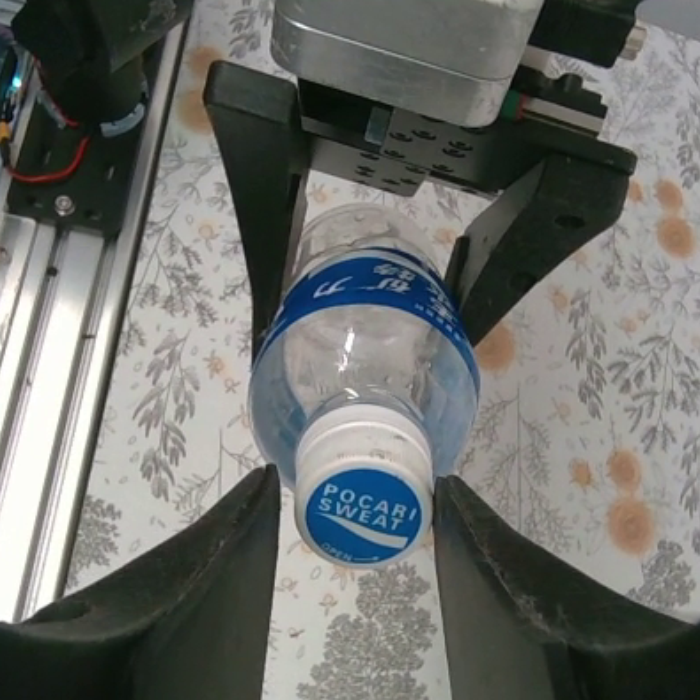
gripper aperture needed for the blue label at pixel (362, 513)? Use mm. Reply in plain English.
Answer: Width-wise, the blue label at pixel (362, 513) comes in at 24 millimeters.
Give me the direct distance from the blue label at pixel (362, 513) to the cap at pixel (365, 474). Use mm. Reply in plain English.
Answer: The estimated distance from the cap at pixel (365, 474) to the blue label at pixel (362, 513) is 9 millimeters.
